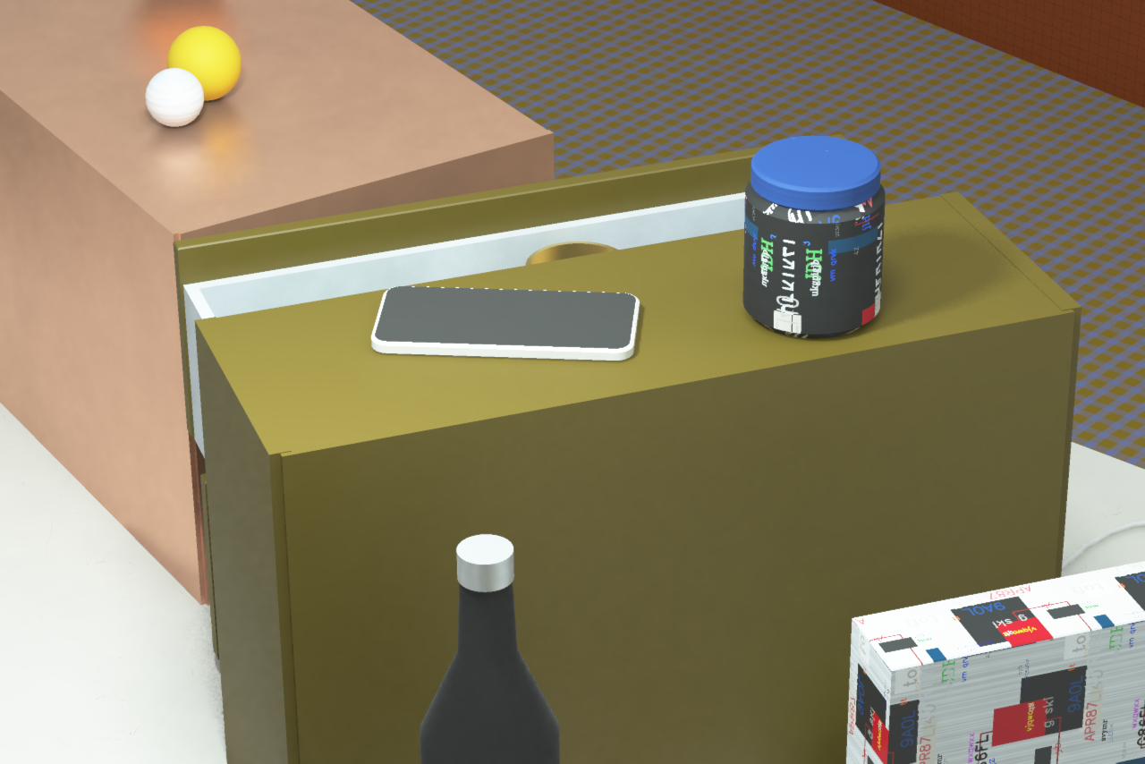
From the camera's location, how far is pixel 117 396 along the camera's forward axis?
88.56 inches

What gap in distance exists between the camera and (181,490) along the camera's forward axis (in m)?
2.19

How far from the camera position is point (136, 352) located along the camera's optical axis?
2.19 m

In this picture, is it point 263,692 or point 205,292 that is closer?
point 263,692

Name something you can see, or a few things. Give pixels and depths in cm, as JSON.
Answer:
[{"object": "jar", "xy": [813, 237], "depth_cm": 184.1}, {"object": "phone", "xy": [506, 324], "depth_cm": 188.0}]

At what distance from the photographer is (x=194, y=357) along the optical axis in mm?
2039

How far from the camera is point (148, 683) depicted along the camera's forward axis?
84.16 inches

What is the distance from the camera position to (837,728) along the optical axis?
1.99 m

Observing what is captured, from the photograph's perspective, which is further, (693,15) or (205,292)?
(693,15)

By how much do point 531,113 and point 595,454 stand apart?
3.41 m

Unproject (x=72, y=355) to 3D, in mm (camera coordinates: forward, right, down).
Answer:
(2304, -354, -19)

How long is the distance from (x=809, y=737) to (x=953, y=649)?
0.30 metres

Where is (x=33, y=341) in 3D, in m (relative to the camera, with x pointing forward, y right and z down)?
(2.368, -0.392, -0.030)

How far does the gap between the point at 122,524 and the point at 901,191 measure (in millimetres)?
2786

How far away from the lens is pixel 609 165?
5.04m

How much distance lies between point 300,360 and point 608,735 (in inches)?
11.53

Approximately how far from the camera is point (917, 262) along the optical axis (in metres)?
1.96

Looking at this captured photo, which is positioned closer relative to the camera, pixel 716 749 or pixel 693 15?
pixel 716 749
